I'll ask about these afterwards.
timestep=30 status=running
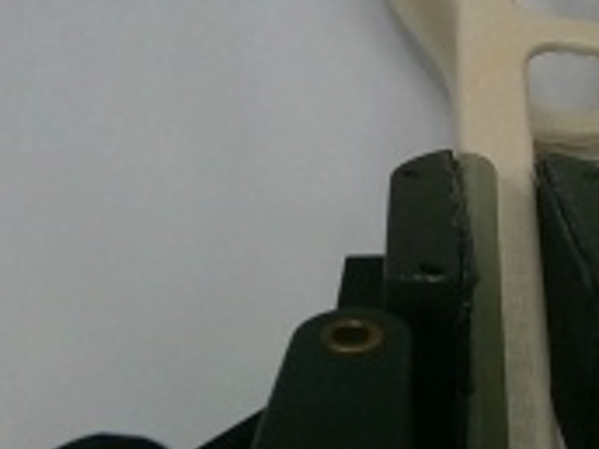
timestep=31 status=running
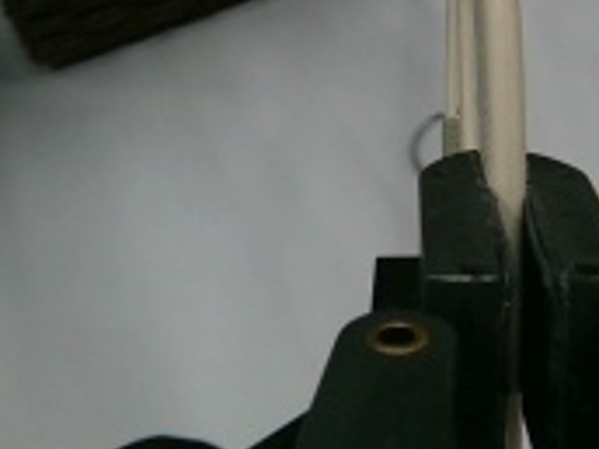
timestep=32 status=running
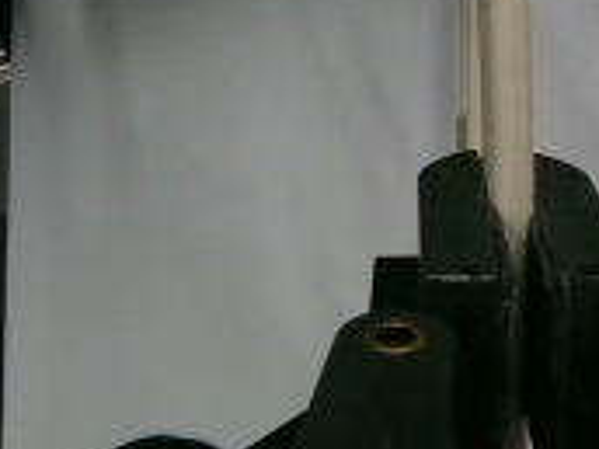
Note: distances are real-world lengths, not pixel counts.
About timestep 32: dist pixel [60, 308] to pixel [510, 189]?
19.6 cm.
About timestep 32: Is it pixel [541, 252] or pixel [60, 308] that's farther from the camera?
Pixel [60, 308].
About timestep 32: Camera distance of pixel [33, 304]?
25.8 cm.
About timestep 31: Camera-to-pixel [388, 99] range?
32.1 cm.
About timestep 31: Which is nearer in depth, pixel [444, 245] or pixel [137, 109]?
Pixel [444, 245].
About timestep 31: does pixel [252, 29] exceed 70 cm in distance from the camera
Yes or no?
No.
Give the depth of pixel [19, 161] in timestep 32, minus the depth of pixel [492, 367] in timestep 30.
22.0 cm.
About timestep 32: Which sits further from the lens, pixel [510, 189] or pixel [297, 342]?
Pixel [297, 342].
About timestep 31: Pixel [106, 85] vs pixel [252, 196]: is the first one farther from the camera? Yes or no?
Yes.
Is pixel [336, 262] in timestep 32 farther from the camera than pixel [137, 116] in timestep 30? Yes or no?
Yes.
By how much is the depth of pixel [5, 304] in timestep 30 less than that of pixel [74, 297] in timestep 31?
12.1 cm.
